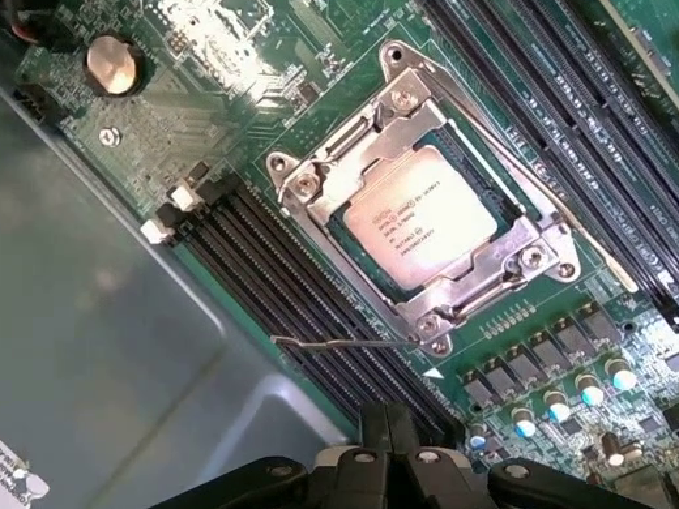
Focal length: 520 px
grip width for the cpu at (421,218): 4.3 cm
